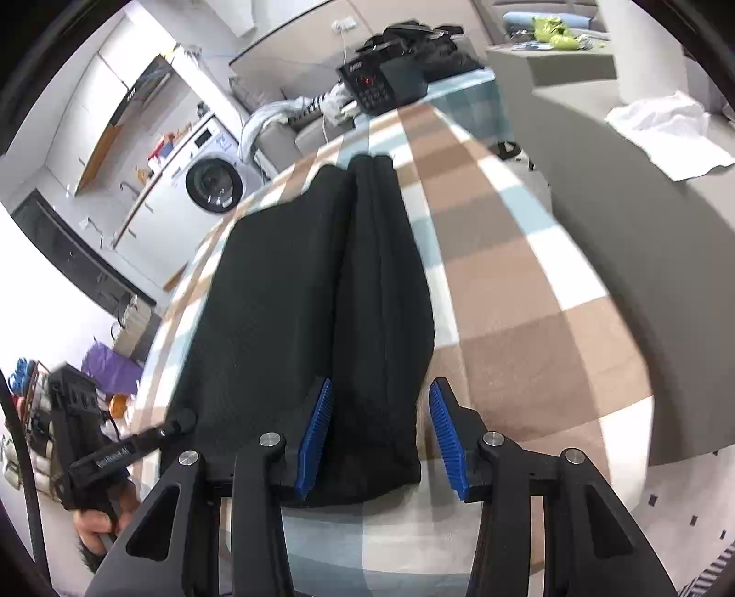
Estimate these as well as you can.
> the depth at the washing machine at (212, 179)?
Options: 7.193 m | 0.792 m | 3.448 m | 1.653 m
1.653 m
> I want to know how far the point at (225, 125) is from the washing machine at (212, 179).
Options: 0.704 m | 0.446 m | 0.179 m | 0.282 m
0.446 m
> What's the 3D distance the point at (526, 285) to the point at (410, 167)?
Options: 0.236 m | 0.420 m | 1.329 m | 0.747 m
0.236 m
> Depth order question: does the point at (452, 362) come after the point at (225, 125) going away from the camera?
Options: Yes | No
No
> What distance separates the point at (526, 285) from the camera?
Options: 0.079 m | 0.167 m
0.167 m
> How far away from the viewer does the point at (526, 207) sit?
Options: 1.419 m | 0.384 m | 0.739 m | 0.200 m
0.200 m
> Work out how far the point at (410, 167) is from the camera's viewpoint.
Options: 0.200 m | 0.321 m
0.321 m
